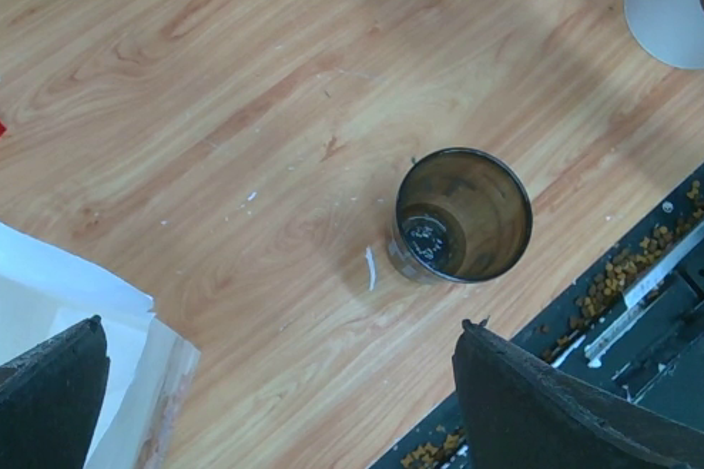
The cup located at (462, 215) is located 0.34 m from the end effector's fingertips.
